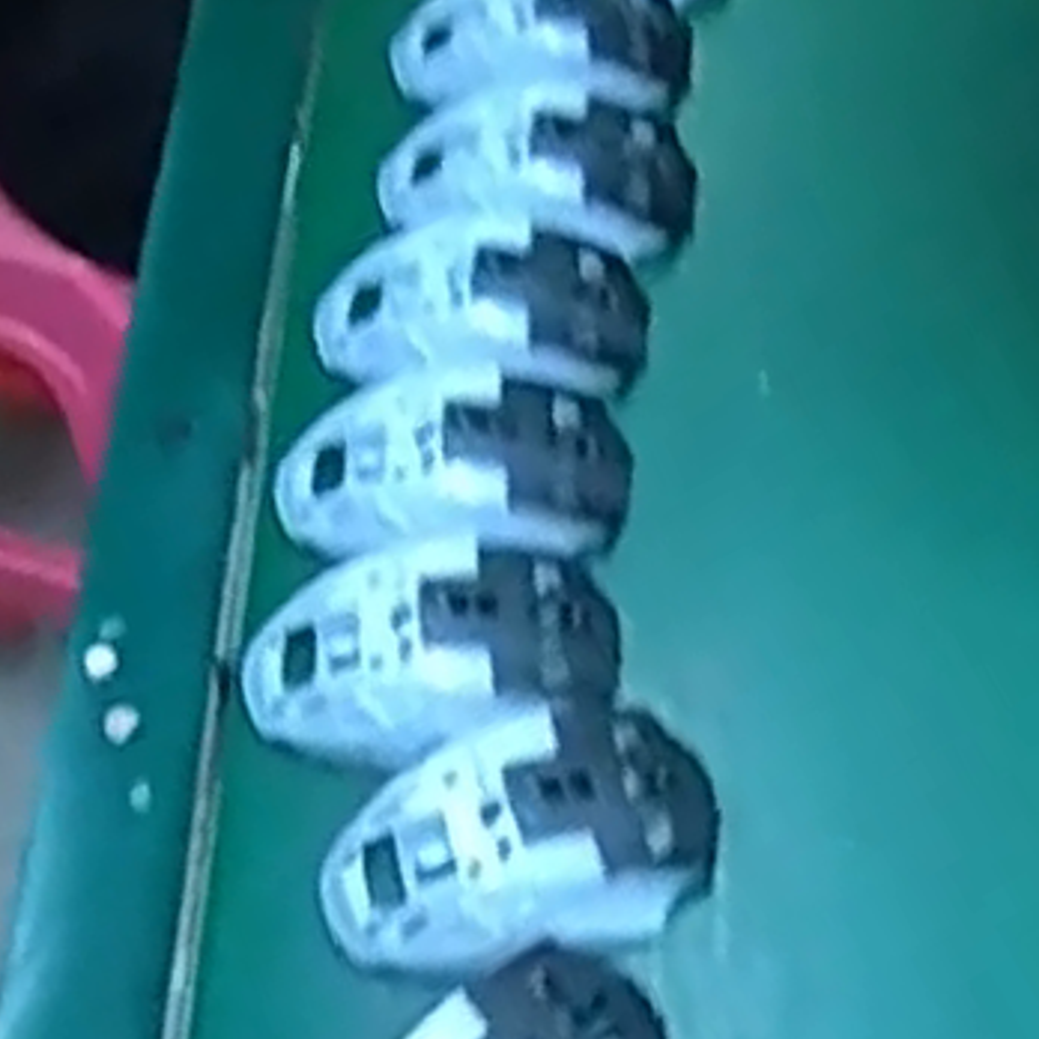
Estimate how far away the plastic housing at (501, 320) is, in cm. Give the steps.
Opposite edges: (320, 296), (650, 317)
True size ~ 11.7 cm
Size in the image = sqrt((650 - 320)**2 + (317 - 296)**2) = 331 px
Focal length ~ 1910 px
Distance from the camera = focal length * true size / size in the image = 1910 * 11.7 / 331 = 67.5 cm
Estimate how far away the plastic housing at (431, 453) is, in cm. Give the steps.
Opposite edges: (276, 468), (632, 465)
True size ~ 11.9 cm
Size in the image = sqrt((632 - 276)**2 + (468 - 465)**2) = 356 px
Distance from the camera = focal length * true size / size in the image = 1910 * 11.9 / 356 = 63.8 cm
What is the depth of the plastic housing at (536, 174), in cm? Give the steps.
Opposite edges: (384, 158), (696, 208)
True size ~ 11.8 cm
Size in the image = sqrt((696 - 384)**2 + (208 - 158)**2) = 316 px
Distance from the camera = focal length * true size / size in the image = 1910 * 11.8 / 316 = 71.3 cm
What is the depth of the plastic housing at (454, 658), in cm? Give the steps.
Opposite edges: (244, 711), (606, 595)
True size ~ 11.9 cm
Size in the image = sqrt((606 - 244)**2 + (711 - 595)**2) = 380 px
Distance from the camera = focal length * true size / size in the image = 1910 * 11.9 / 380 = 59.8 cm
